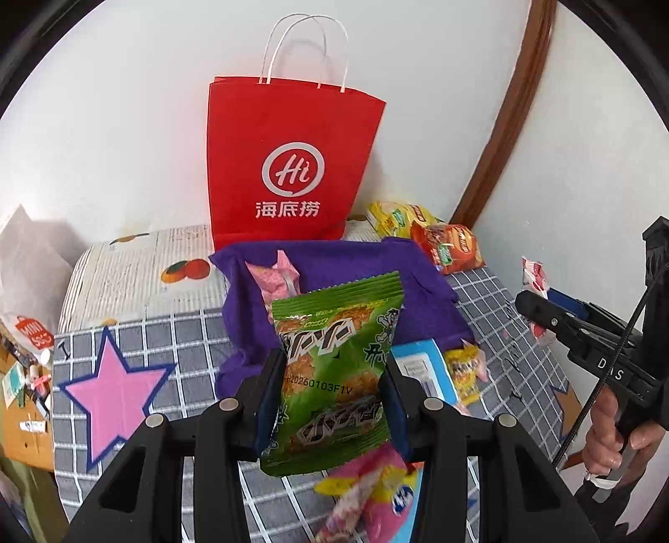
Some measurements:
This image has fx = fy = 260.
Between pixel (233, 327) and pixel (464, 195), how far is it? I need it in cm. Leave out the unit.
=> 73.4
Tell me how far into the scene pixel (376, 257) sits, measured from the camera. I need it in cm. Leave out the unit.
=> 44.8
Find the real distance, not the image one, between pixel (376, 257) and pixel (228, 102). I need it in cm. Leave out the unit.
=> 34.0
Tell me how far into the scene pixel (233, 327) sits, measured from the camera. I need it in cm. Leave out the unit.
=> 27.3
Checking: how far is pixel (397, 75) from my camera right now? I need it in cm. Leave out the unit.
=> 34.0
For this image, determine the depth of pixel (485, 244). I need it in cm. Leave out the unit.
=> 68.3
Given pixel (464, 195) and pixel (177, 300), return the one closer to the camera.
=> pixel (177, 300)
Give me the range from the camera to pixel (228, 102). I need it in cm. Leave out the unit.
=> 20.9
